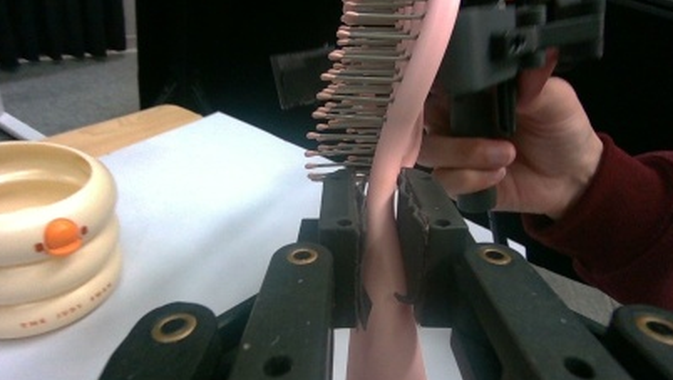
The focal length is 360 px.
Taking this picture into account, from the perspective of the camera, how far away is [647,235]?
0.223 meters

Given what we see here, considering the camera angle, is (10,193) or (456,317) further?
(10,193)

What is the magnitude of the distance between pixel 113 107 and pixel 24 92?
358 millimetres

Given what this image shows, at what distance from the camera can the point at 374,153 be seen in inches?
4.13

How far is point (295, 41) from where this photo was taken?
0.988 meters

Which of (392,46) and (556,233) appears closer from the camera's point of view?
(392,46)

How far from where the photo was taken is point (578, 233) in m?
0.236

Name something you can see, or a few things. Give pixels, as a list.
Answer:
- pink hairbrush (390, 111)
- cream stacked rings (37, 238)

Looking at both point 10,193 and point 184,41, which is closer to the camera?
point 10,193

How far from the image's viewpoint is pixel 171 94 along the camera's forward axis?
1316mm

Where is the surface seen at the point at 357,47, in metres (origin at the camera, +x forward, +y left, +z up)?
(0.102, -0.006, 0.040)

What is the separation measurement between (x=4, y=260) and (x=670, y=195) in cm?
38.7

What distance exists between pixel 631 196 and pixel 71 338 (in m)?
0.375

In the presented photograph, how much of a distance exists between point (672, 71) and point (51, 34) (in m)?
2.480

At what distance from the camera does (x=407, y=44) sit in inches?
3.60

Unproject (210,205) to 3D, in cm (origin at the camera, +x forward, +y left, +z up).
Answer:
(39.4, 13.6, -1.6)

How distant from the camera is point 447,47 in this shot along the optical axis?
0.108m

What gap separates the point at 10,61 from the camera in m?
1.773
